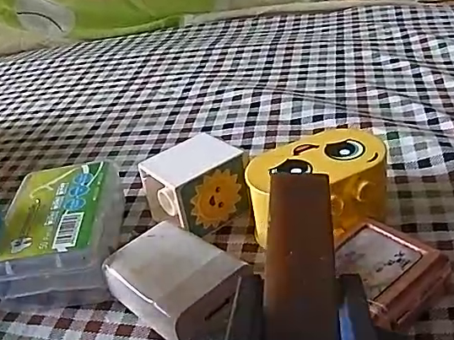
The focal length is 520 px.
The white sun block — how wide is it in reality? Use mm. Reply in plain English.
Edge to edge, the white sun block spans 48 mm.

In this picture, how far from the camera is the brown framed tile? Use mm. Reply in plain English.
From where the picture was taken, the brown framed tile is about 177 mm away.

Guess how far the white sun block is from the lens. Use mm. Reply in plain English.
Relative to the camera, the white sun block sits at a depth of 214 mm.

